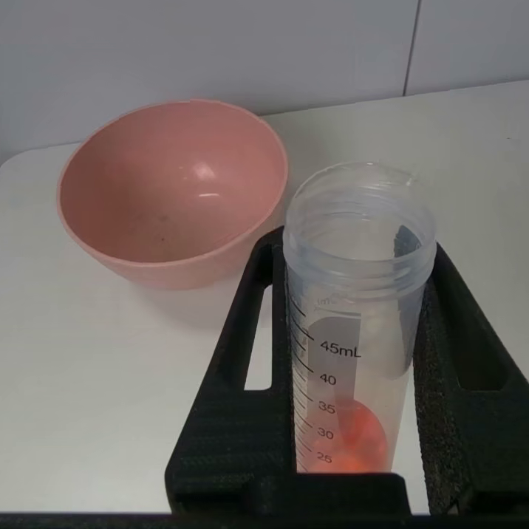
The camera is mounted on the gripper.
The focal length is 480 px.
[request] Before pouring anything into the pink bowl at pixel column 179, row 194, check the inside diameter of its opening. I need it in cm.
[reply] 14.4
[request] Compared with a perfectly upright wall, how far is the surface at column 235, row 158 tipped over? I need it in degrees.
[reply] 22
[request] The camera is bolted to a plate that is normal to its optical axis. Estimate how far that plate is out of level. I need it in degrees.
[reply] 34
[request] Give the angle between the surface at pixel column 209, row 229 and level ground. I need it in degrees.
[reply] 3
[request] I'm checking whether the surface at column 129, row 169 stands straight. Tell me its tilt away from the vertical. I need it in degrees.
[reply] 24
